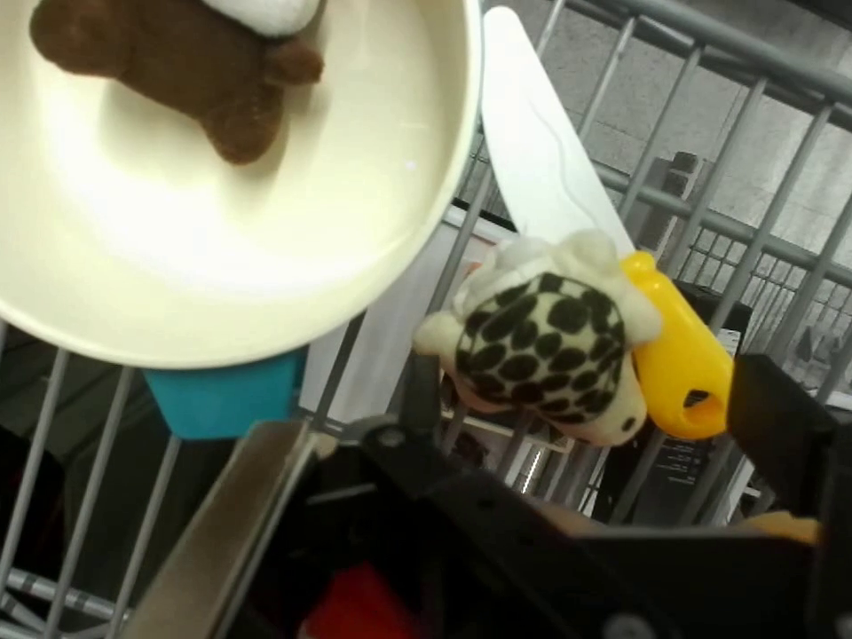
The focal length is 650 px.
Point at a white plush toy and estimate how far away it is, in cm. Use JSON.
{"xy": [540, 341], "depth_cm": 16.5}
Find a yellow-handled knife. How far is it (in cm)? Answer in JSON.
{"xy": [679, 358], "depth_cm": 18.1}
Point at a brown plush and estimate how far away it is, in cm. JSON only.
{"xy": [192, 71], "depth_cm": 15.0}
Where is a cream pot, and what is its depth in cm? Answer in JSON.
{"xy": [371, 222], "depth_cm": 17.8}
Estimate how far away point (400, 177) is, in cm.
17.2
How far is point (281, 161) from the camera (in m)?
0.180
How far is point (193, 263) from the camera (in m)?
0.184
